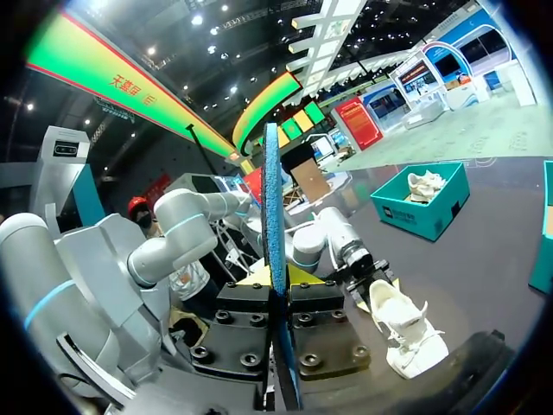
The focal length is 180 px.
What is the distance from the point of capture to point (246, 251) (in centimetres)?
262.4

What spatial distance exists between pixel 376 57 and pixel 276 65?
5.271 m

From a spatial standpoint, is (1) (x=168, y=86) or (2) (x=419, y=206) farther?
(1) (x=168, y=86)

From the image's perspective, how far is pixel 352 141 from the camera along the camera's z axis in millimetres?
7119

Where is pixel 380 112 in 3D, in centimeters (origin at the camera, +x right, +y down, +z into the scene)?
(447.4, -383.1, 664.5)

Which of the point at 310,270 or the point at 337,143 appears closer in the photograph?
the point at 310,270

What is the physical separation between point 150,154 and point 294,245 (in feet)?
27.711

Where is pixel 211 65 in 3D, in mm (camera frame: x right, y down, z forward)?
(-2334, -4513, 4667)

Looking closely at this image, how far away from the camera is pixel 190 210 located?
426 millimetres

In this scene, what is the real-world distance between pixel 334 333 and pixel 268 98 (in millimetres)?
8143

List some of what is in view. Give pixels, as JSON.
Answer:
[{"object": "shoe", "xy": [406, 333]}, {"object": "insole", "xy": [275, 216]}]

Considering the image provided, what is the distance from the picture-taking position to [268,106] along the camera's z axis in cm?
707.8

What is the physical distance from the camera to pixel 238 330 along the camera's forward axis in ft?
0.201

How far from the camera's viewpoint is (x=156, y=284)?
17.62 inches

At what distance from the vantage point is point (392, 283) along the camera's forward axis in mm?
368

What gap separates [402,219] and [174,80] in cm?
677.8

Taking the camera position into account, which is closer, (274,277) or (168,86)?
(274,277)

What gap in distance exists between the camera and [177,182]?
16.227 ft
